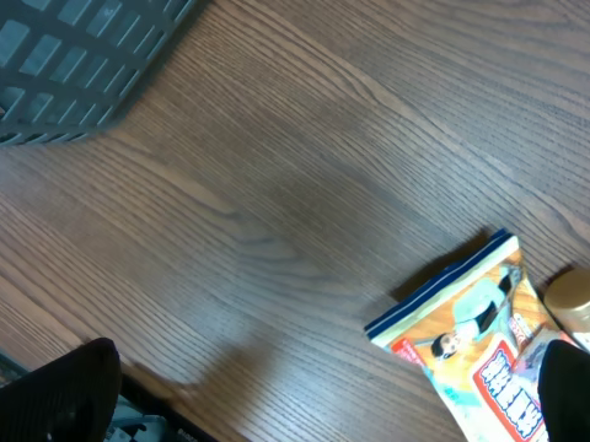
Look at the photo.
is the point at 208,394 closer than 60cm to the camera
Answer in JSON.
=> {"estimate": true}
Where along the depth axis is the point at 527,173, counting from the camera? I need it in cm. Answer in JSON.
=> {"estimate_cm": 31.9}
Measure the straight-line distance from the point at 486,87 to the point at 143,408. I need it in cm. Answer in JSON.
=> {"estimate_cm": 43.4}
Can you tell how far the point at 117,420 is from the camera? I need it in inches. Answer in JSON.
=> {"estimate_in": 14.9}
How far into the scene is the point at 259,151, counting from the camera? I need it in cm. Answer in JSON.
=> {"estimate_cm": 35.7}
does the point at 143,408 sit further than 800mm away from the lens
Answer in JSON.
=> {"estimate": false}
